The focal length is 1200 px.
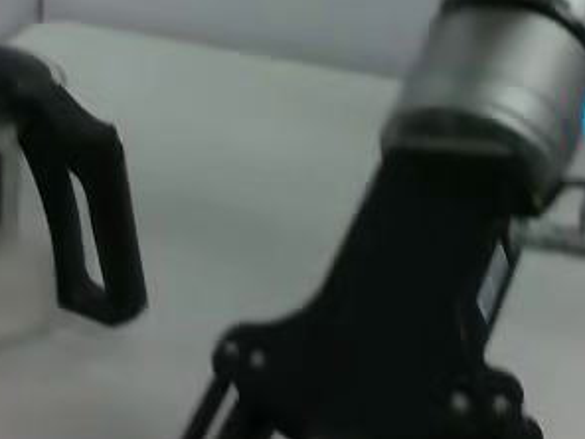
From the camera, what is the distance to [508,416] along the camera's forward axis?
0.308m

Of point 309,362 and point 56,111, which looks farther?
point 56,111

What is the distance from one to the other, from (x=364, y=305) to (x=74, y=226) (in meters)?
0.229

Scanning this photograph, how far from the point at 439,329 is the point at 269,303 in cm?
28.1

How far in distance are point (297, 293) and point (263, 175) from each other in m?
0.130

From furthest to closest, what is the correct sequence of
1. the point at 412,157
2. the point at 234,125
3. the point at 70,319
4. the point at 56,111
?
1. the point at 234,125
2. the point at 70,319
3. the point at 56,111
4. the point at 412,157

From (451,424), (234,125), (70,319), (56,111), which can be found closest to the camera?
(451,424)

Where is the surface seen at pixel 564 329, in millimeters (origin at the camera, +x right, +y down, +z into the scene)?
(132, 53, 600)

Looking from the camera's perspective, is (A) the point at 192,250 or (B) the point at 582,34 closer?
(B) the point at 582,34

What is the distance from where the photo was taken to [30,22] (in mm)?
923

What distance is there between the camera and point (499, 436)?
1.007 feet

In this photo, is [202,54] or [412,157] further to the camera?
[202,54]

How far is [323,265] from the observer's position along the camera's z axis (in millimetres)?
626

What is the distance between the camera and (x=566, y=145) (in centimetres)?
34.7

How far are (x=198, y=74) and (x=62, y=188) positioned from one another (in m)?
0.350

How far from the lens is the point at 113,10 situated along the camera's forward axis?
3.037 feet

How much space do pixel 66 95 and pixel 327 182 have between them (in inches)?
9.76

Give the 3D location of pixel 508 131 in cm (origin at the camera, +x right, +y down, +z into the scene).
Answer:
(6.0, -2.5, 33.8)

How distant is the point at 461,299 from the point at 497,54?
7.8 cm

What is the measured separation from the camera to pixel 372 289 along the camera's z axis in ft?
1.060

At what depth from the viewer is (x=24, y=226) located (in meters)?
0.561

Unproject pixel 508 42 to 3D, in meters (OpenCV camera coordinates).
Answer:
(0.063, -0.052, 0.353)

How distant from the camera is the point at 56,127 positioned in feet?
1.589
